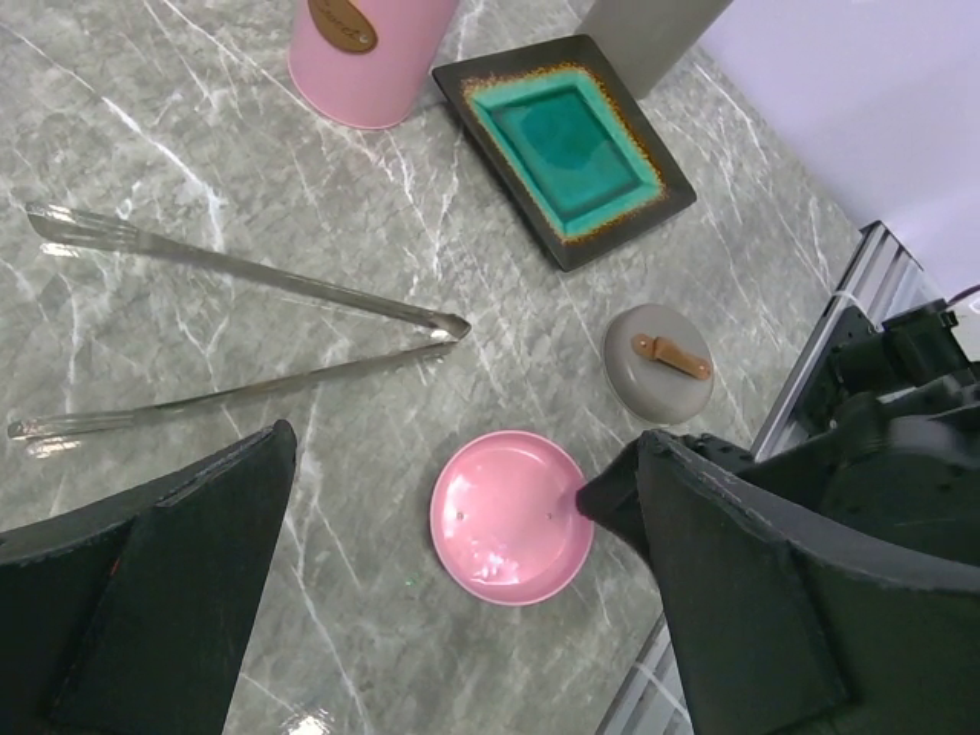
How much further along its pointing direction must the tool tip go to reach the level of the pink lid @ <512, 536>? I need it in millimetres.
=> 93mm from the fingertips.
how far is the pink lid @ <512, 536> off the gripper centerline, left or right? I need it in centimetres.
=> 2.1cm to the right to line up with the pink lid @ <512, 536>.
